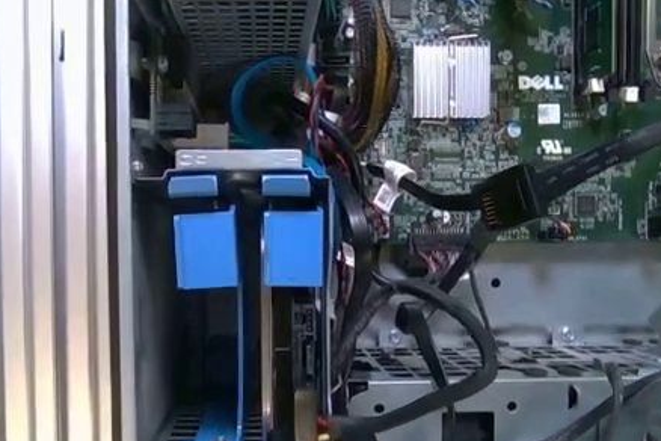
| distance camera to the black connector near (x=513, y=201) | 144 millimeters |
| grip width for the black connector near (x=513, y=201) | 15 millimeters |
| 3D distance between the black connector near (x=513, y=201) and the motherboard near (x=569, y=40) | 253 millimeters |
